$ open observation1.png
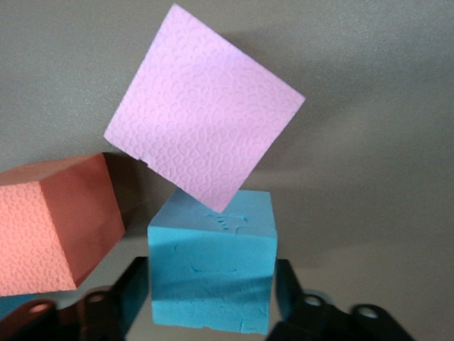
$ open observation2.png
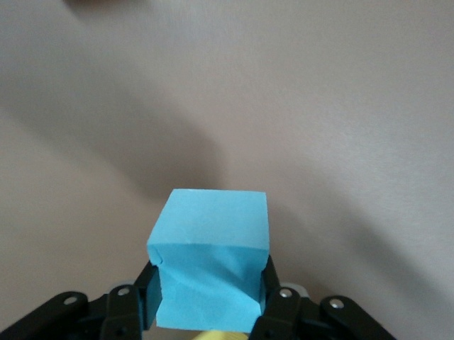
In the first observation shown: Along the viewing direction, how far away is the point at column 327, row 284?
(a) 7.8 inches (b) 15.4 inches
a
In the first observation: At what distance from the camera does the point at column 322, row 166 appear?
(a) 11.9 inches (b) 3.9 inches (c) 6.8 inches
c
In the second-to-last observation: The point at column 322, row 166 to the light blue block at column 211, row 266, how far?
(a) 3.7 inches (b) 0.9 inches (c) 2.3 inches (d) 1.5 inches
a
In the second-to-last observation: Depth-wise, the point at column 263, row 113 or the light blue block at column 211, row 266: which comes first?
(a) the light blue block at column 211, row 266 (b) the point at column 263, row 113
b
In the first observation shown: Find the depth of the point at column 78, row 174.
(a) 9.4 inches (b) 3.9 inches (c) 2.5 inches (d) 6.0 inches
d
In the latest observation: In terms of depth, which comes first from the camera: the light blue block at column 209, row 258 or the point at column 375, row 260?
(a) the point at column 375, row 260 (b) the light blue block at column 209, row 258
b
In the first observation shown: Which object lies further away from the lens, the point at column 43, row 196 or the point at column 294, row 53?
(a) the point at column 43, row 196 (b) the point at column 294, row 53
b
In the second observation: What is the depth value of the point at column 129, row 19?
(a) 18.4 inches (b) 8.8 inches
b
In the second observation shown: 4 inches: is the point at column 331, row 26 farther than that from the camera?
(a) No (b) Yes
b
